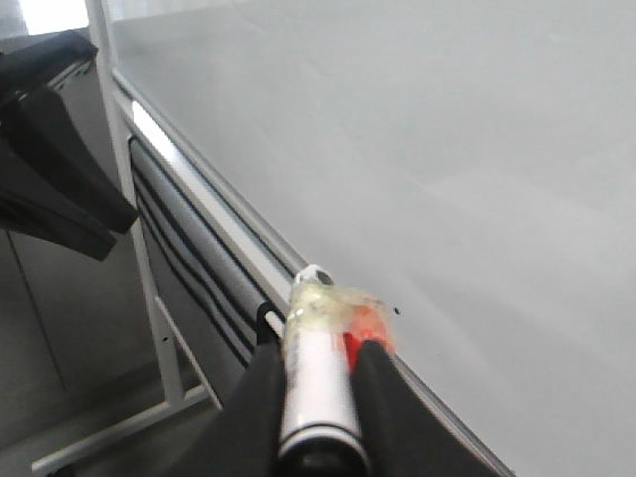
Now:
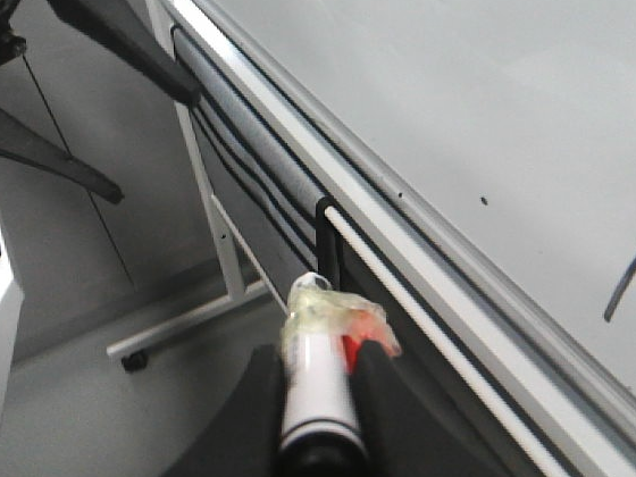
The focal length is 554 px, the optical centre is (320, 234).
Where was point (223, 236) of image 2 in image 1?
[164, 339]
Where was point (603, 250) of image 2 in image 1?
[490, 350]
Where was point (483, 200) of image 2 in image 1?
[396, 310]
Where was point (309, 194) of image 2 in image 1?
[251, 300]
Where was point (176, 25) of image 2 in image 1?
[133, 137]
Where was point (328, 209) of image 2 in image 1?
[268, 314]
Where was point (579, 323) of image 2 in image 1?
[479, 415]
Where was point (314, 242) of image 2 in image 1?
[254, 345]
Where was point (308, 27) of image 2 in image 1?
[253, 155]
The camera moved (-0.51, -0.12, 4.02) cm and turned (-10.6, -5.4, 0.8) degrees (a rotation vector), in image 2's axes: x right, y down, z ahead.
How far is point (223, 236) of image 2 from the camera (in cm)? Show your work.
Match in image 1: (164, 339)
Lens distortion: small
With the camera's turn undone = (164, 339) rotated by (10.6, 5.4, -0.8) degrees = (222, 236)
Parallax in x = 222 - 223 = -1 px, too small to triangulate
Depth: about 119.4 cm
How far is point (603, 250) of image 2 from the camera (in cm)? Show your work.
Match in image 1: (490, 350)
Lens distortion: small
With the camera's turn undone = (490, 350) rotated by (10.6, 5.4, -0.8) degrees = (546, 245)
Parallax in x = 546 - 603 = -57 px
Pixels from centre = 546 - 320 = 226 px
Depth = (focal length * move right - pixels from centre * move ahead) / parallax = (554 * (-0.51) - 226 * 4.02) / (-57) = (-282.54 - 908.52) / (-57) = -1191.06 / (-57) = 20.9 cm
